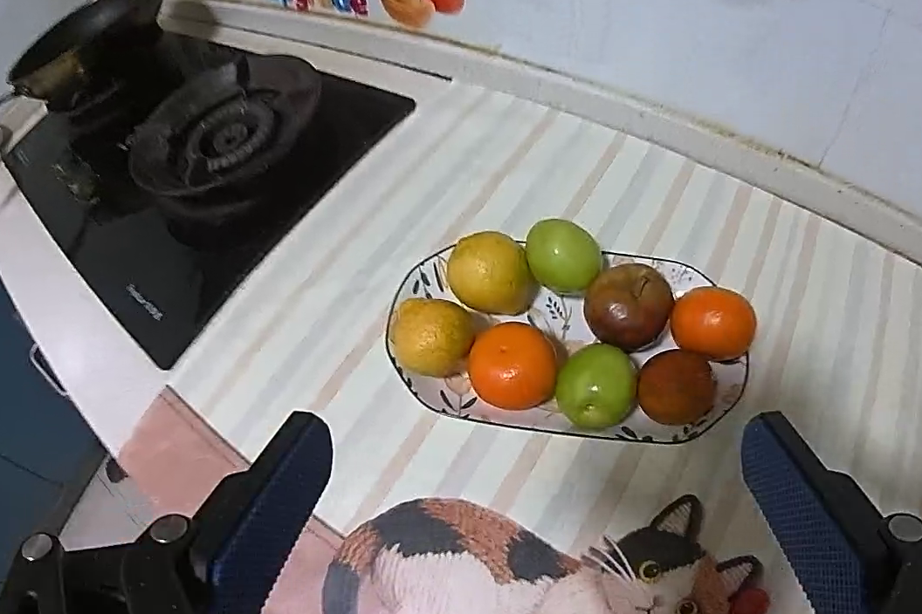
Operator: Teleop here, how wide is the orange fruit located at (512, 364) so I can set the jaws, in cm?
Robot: Maybe 6.1 centimetres.
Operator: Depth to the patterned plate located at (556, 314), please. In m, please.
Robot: The camera is 0.433 metres from the patterned plate located at (556, 314).
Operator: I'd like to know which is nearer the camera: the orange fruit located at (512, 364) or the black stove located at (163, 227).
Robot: The orange fruit is closer.
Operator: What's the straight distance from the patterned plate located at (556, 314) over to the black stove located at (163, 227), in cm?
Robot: roughly 43.9 centimetres
